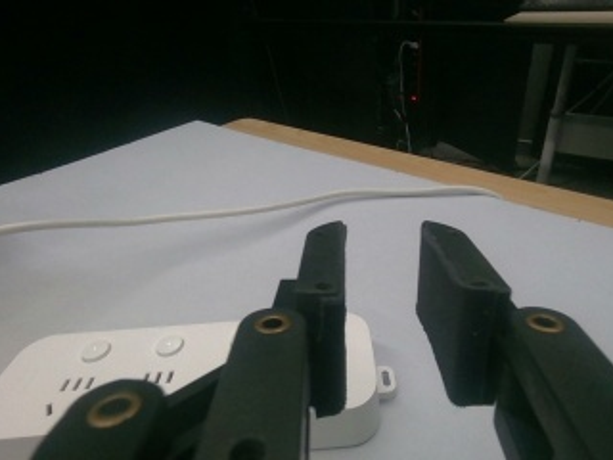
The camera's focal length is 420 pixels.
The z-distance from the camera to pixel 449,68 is 1918 mm.
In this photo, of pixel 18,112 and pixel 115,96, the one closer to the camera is pixel 18,112.
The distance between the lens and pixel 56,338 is 262 mm.
